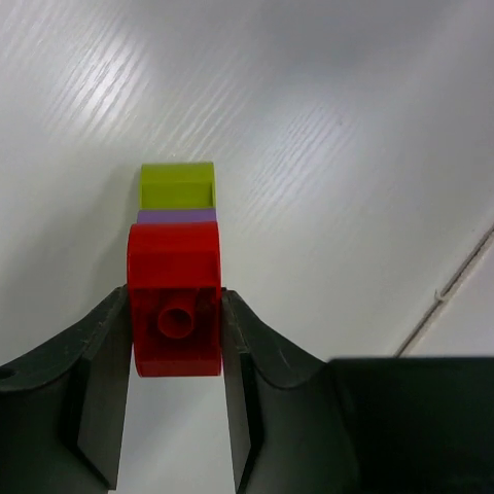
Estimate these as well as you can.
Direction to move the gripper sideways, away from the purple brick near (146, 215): right.
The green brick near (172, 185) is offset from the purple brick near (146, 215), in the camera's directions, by 0.9 cm right, 1.3 cm up and 0.8 cm forward.
